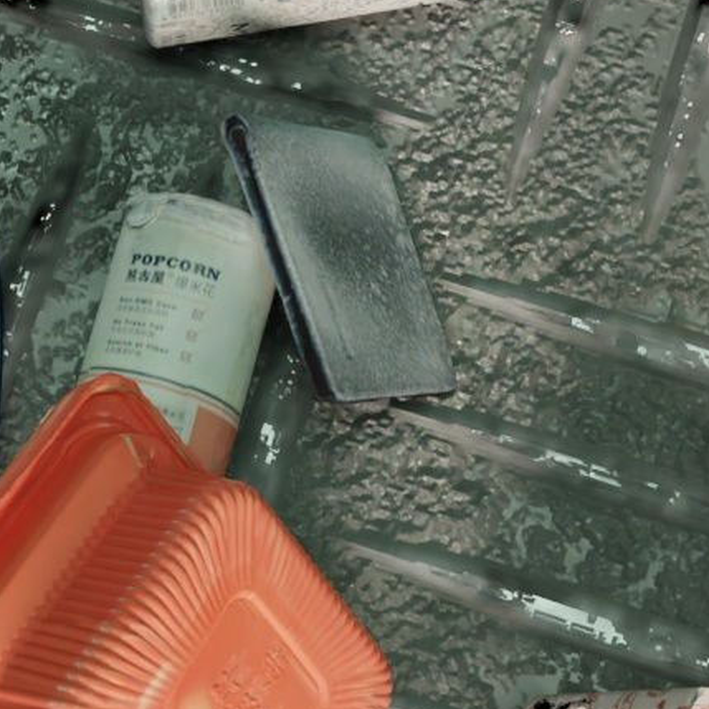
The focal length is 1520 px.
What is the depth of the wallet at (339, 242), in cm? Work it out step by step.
Endpoints: (296, 123), (394, 399)
Physical span: about 11.7 cm
Span in pixels = sqrt((394 - 296)^2 + (399 - 123)^2) = 293 px
Distance = focal length * physical span / span in pixels = 1520 * 11.7 / 293 = 60.7 cm
